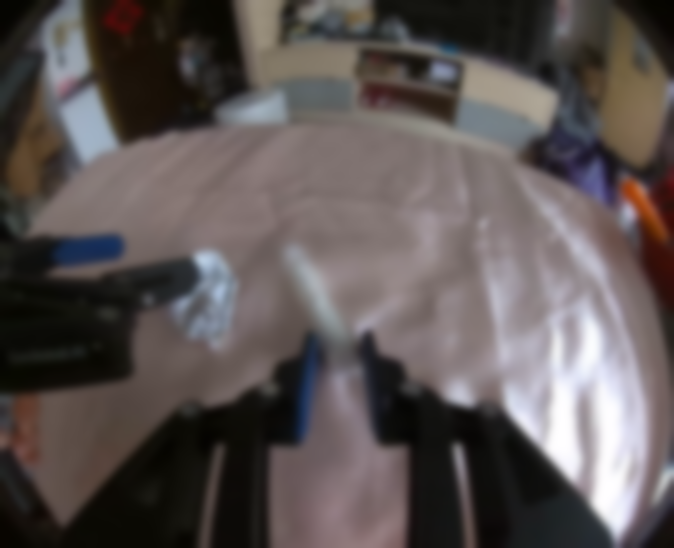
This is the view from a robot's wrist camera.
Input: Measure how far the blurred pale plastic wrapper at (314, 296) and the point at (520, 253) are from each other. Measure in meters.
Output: 0.153 m
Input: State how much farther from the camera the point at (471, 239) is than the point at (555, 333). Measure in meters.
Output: 0.048 m
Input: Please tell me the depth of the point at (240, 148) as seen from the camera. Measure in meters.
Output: 0.262 m
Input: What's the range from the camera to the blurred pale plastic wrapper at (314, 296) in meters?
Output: 0.145 m
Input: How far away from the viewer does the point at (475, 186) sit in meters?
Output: 0.207 m
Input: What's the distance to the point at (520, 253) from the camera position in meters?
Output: 0.158 m
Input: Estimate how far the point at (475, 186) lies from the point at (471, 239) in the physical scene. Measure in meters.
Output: 0.077 m
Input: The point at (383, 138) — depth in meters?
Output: 0.262 m
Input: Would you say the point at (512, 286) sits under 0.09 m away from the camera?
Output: no
